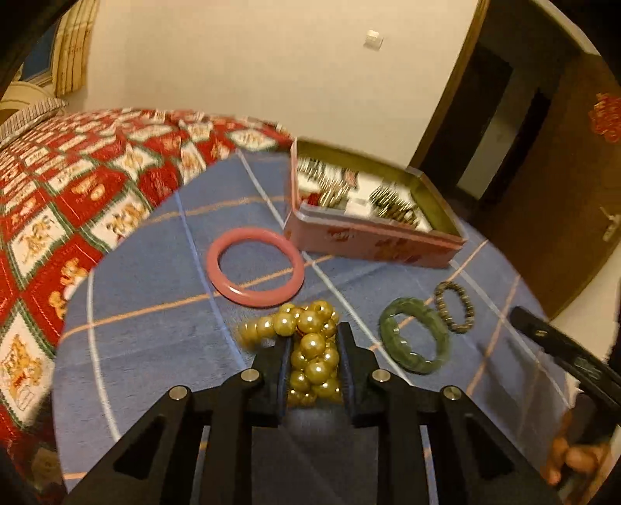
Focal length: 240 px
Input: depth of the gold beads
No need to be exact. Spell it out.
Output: Four inches.
